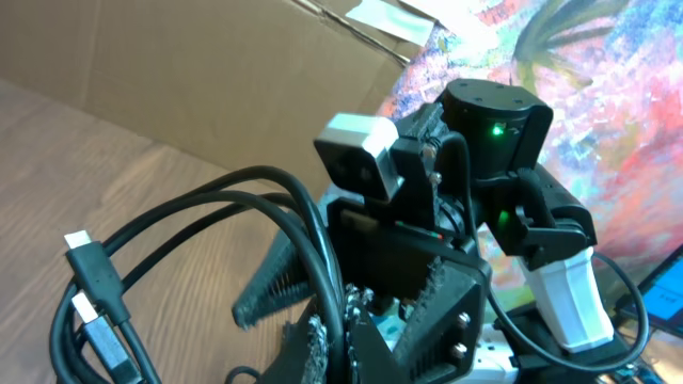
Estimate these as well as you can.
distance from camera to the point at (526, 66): 32.0 inches
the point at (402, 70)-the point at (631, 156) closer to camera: the point at (402, 70)
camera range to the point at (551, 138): 36.5 inches
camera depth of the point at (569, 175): 39.6 inches
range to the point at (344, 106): 31.7 inches
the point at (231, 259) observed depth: 26.4 inches
